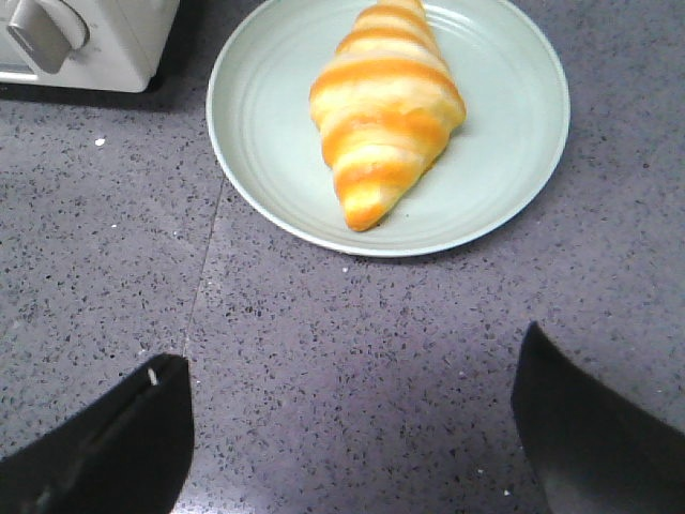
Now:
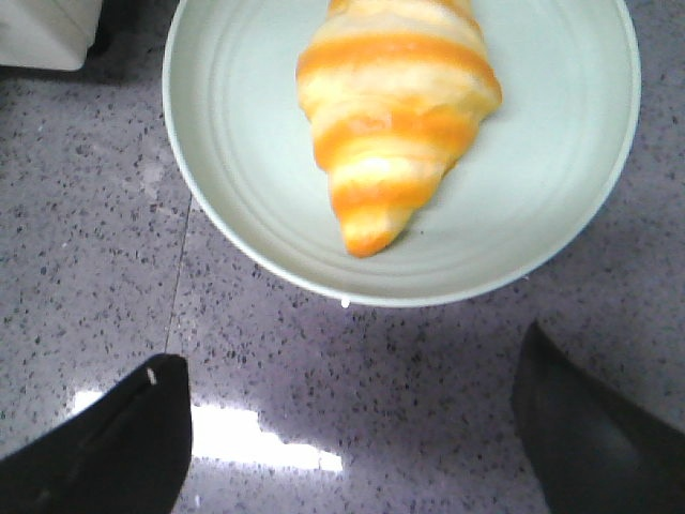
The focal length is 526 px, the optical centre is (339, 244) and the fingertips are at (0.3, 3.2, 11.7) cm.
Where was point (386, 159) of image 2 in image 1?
[378, 146]
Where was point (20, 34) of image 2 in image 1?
[106, 57]
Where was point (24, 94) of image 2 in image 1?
[91, 118]
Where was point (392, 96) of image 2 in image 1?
[382, 101]
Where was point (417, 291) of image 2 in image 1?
[404, 248]
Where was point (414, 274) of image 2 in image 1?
[401, 241]
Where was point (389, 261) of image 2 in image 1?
[380, 235]
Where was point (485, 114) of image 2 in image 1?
[453, 123]
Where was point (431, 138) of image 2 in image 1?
[413, 133]
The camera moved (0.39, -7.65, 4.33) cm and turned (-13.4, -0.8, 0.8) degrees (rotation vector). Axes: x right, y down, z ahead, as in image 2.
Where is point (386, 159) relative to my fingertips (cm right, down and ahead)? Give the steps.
Same point in image 1: (378, 146)
Lens distortion: small
With the camera's turn undone = (378, 146) rotated by (13.4, 0.8, -0.8) degrees = (386, 9)
Parallax in y = 9 - 159 = -150 px
Pixels from centre = 9 - 244 = -235 px
Depth = (focal length * move down - pixels from centre * move ahead) / parallax = (526 * (-7.65) - (-235) * 4.33) / (-150) = (-4023.9 - (-1017.55)) / (-150) = -3006.35 / (-150) = 20.0 cm
Right of the camera = (x - centre x) * depth / focal length = (386 - 339) * 20.0 / 526 = 1.8 cm
Down from the camera = (y - centre y) * depth / focal length = (159 - 244) * 20.0 / 526 = -3.2 cm
Offset = (right, down, depth) - fingertips = (1.8, -3.2, 20.0) - (0.3, 3.2, 11.7) = (1.5, -6.4, 8.3) cm
Would the fingertips close on that exact spot? no
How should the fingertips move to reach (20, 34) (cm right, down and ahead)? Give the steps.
Same point in image 1: (106, 57)
Lens distortion: small
With the camera's turn undone = (106, 57) rotated by (13.4, 0.8, -0.8) degrees = (83, -91)
Parallax in y = -91 - 34 = -125 px
Pixels from centre = -91 - 244 = -335 px
Depth = (focal length * move down - pixels from centre * move ahead) / parallax = (526 * (-7.65) - (-335) * 4.33) / (-125) = (-4023.9 - (-1450.55)) / (-125) = -2573.35 / (-125) = 20.6 cm
Right of the camera ~ -12.4 cm
Down from the camera ~ -8.1 cm
Offset = (right, down, depth) - fingertips = (-12.4, -8.1, 20.6) - (0.3, 3.2, 11.7) = (-12.7, -11.3, 8.9) cm
Would the fingertips close on that exact spot? no
